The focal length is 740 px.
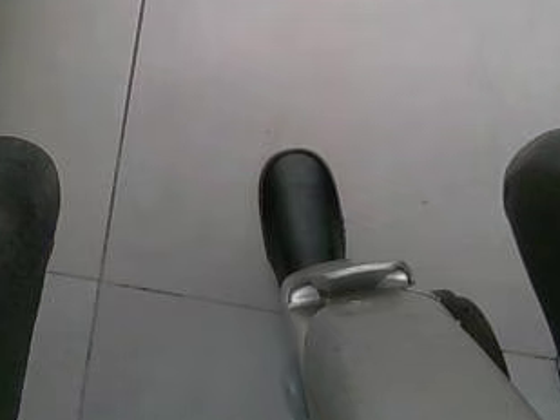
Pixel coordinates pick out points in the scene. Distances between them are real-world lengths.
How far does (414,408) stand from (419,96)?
1.476 ft

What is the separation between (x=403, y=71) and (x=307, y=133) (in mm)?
98

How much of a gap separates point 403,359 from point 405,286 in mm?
94

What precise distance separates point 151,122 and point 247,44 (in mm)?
109

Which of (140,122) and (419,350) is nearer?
(419,350)

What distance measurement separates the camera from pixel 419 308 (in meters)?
0.308

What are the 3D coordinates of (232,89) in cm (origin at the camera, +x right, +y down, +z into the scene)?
(-4.1, -10.6, 63.8)

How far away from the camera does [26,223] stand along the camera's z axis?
0.086 meters

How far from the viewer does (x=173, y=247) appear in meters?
0.668

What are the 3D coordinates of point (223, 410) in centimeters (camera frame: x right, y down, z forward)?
(-5.3, 18.2, 69.7)

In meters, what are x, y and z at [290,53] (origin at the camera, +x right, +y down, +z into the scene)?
(0.009, -0.136, 0.633)

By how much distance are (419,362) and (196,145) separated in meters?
0.423

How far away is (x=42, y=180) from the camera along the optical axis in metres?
0.097

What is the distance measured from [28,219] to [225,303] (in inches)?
23.49

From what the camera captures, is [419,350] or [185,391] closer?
[419,350]

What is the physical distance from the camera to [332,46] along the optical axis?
63.2cm

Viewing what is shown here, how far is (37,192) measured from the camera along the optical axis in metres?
0.093

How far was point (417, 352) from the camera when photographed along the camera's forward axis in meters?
0.266

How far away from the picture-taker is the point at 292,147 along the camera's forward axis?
0.647m

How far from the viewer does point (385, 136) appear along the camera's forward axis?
65.0 cm
